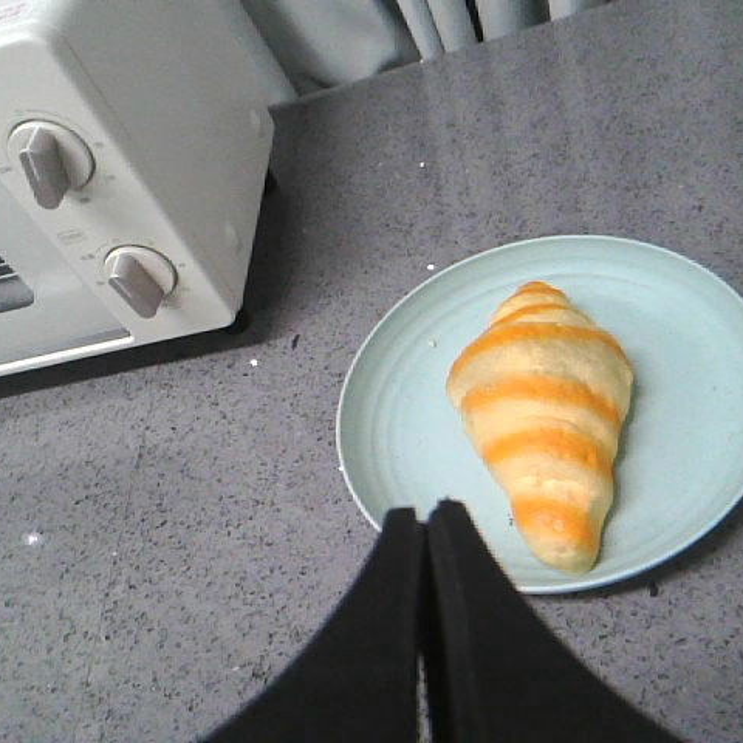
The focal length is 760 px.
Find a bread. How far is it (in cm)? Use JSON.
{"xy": [540, 387], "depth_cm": 32.1}
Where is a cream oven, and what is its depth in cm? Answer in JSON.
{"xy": [104, 130], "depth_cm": 33.8}
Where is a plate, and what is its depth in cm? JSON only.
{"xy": [705, 395], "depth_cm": 34.6}
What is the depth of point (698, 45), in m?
0.54
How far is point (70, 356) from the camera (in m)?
0.45
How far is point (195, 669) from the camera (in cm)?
33.2
